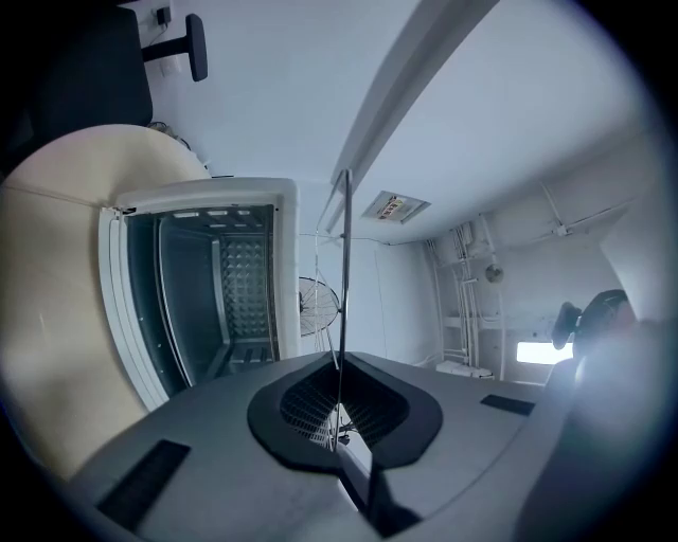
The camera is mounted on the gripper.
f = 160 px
1. depth from camera for point (438, 177)
A rough figure will do. Don't use digits.
one thousand eleven millimetres
2. Estimate the distance between the camera and point (370, 279). A rough figure will do. Don't use digits.
two thousand thirty-nine millimetres
3. I need to know which is nearer the camera, point (261, 254) or point (452, 282).
point (261, 254)
4. Measured from the camera, is point (253, 140) farther than point (278, 378)?
yes
5. What's the as-the-crow-flies distance from point (261, 254) to point (335, 282)? A rough figure will do. Don't use digits.
one thousand four hundred sixty-seven millimetres
